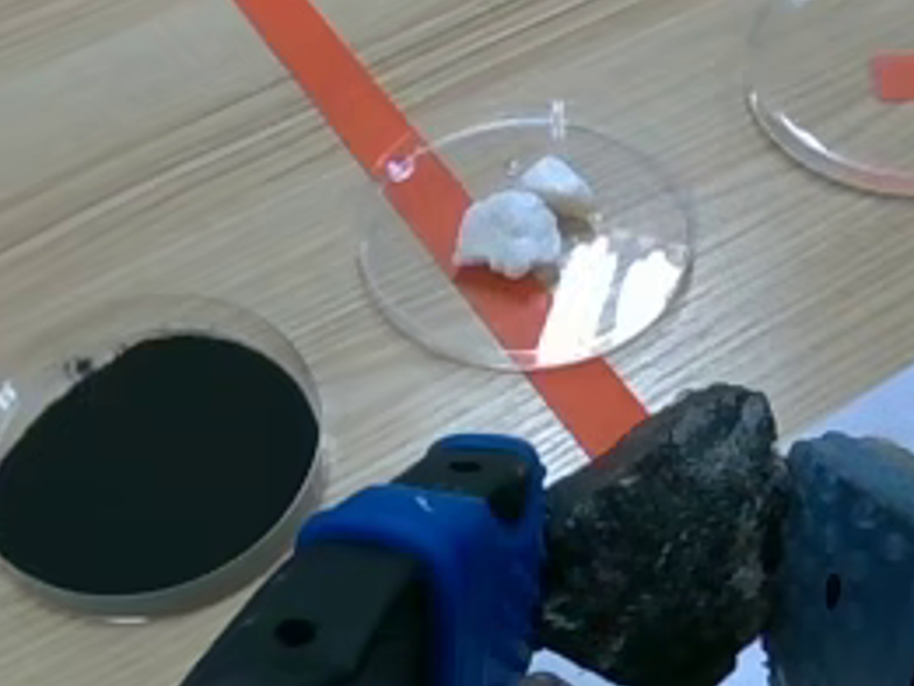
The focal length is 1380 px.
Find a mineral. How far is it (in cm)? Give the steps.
Position in the image: (674, 526)
Edges: (547, 535), (778, 554)
Apparent size = √((778 − 547)² + (554 − 535)²) = 232 px
Physical size ≈ 2.4 cm
Depth = focal length × physical size ÷ apparent size = 1380 × 2.4 ÷ 232 = 14.3 cm
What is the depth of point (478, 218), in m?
0.357
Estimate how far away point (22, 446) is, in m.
0.337
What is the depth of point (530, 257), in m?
0.354
